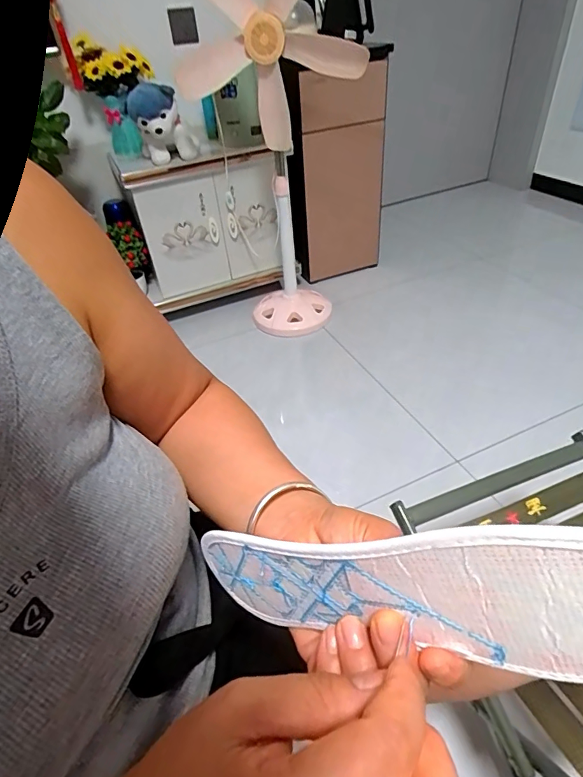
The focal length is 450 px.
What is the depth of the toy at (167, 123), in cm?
124.4
